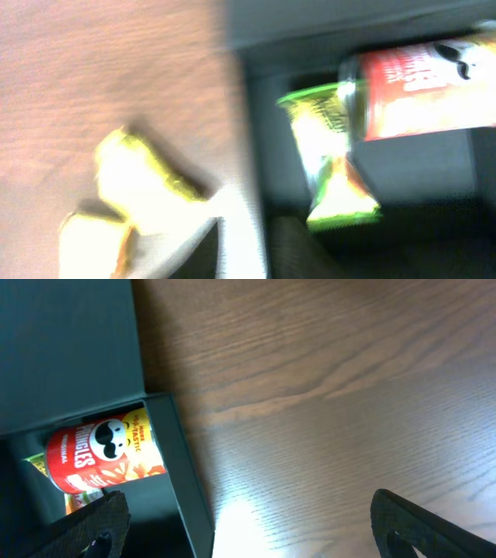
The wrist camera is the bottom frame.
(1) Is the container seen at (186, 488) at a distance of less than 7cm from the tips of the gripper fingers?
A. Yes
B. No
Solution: B
